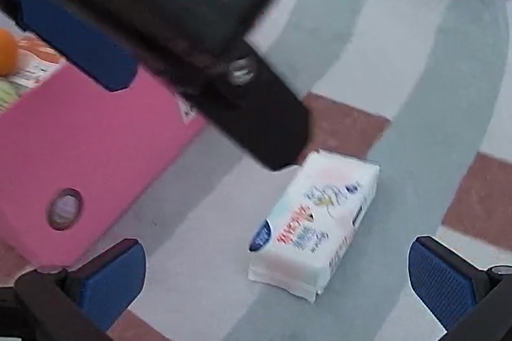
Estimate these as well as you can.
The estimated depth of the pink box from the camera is 24.5 centimeters.
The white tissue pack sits 24.1 centimeters from the camera.
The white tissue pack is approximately 4.6 centimeters in width.
